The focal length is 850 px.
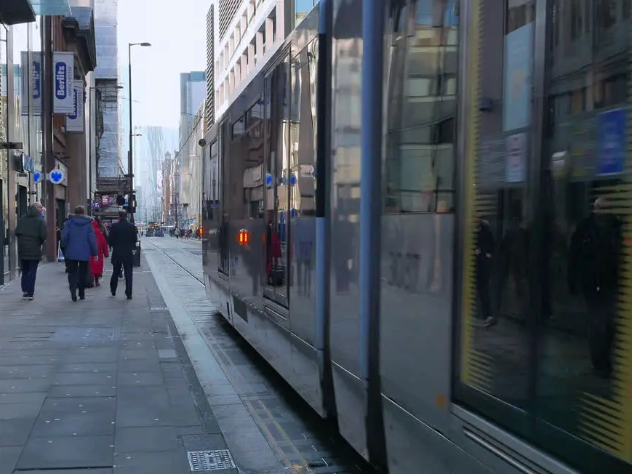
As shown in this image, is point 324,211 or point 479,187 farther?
point 324,211

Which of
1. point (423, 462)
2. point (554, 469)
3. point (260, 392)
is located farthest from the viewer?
point (260, 392)

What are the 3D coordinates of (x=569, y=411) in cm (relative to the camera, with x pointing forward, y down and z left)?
(253, 52, -76)

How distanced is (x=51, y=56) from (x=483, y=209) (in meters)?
33.8

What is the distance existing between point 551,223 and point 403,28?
1.76 meters

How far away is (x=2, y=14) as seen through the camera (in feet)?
65.9

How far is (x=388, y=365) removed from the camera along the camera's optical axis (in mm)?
4245

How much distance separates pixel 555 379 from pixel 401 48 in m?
2.06

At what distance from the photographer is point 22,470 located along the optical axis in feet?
17.3

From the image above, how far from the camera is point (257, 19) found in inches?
2227

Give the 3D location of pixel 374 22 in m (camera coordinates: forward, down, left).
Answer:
(4.52, -1.15, -0.31)

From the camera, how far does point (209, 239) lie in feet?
42.3

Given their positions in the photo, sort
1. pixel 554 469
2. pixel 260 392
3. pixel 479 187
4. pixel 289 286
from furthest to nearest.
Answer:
pixel 260 392 → pixel 289 286 → pixel 479 187 → pixel 554 469

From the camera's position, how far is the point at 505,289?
2.98 m

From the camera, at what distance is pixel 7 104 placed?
2134cm

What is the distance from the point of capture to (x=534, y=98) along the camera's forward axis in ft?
9.19

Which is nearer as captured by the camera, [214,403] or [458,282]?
[458,282]

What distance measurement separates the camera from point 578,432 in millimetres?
2473

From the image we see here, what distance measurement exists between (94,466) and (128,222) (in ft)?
36.6

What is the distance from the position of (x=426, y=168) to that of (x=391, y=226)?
21.1 inches

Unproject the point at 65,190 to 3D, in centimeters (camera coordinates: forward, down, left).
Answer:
(4443, -242, 1288)

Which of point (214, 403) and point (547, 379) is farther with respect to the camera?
point (214, 403)

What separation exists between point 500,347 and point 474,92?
999 mm
